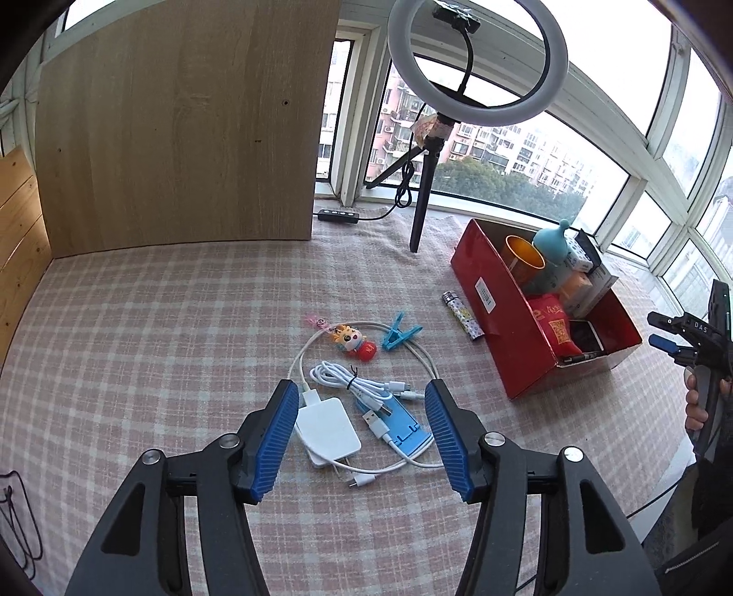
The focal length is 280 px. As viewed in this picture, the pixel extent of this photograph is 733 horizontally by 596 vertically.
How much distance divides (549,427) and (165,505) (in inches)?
15.31

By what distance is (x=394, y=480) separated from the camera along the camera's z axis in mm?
227

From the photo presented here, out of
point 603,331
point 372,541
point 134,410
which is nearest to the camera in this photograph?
point 372,541

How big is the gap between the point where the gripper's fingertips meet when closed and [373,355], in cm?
17.2

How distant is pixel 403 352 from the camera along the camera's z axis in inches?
12.64

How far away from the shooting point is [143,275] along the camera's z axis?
12.47 inches

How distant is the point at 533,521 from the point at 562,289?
0.372 meters

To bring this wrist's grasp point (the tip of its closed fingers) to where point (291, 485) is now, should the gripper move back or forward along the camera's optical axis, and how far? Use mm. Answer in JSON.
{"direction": "forward", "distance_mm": 78}

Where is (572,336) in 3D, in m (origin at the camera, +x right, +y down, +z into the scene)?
(0.358, 0.044, 0.382)

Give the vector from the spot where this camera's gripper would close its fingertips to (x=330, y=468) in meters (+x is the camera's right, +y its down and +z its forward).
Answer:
(-0.029, 0.108, 0.094)

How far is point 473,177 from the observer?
0.550 meters

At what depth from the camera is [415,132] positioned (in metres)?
0.339

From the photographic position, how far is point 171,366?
251mm

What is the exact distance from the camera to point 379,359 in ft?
1.017

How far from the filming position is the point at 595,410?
0.306m

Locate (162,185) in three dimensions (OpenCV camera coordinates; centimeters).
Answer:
(-29.2, -18.2, 30.4)

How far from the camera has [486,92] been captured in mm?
389

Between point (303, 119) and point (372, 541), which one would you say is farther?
point (303, 119)

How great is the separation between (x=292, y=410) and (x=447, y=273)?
374 mm

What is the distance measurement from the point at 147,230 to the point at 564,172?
3.050 ft

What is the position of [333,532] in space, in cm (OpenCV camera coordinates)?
(-2.5, 19.1, 18.6)

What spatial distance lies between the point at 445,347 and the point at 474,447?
27.4 cm

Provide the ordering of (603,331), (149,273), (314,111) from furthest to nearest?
(603,331) > (149,273) > (314,111)

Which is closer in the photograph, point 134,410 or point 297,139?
point 134,410

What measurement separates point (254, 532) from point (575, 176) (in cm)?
95.9

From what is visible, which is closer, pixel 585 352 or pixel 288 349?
pixel 288 349

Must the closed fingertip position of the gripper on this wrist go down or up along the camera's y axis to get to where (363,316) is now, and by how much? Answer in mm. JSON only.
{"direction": "up", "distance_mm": 28}
